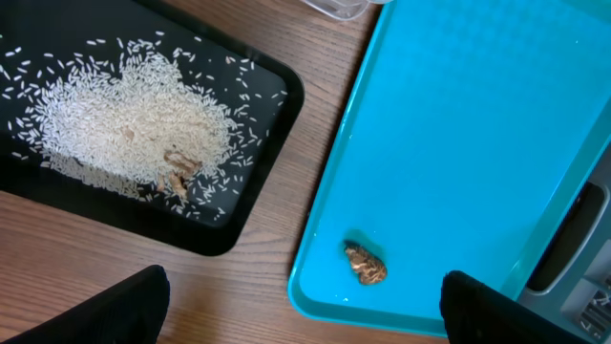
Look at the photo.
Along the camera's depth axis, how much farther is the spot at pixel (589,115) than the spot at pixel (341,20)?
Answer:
6.8 centimetres
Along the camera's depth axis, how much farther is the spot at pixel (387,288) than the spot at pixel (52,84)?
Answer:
12.6 centimetres
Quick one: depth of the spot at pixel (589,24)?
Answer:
31.1 centimetres
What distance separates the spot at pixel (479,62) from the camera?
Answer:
30.6 centimetres
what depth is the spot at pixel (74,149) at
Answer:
27.2 centimetres
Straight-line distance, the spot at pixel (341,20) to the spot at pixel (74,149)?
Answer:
26.3 centimetres
